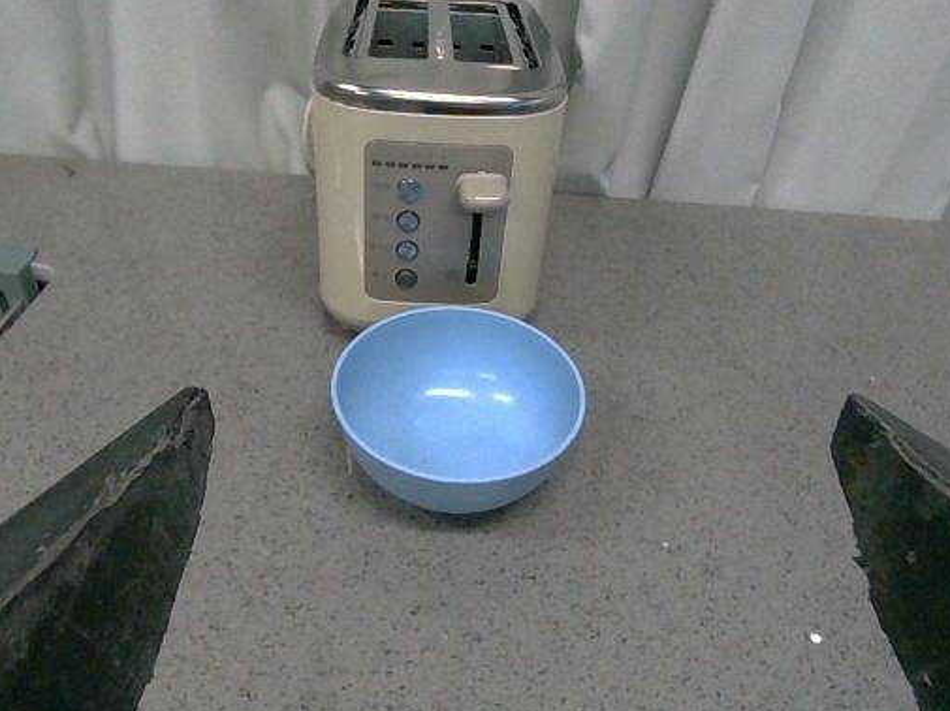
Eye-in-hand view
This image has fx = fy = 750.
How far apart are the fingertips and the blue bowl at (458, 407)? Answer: About 363 mm
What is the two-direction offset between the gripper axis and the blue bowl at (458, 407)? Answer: Left: 2 mm, down: 229 mm
